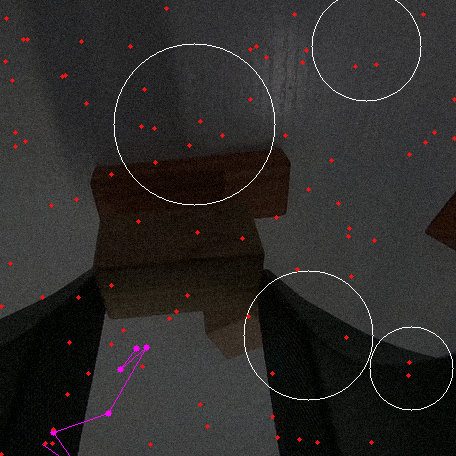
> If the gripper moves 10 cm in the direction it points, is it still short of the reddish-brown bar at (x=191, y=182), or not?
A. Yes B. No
B
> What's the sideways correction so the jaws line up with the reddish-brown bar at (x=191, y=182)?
Right by 0.3 cm
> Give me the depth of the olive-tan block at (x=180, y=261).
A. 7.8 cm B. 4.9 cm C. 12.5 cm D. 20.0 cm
C
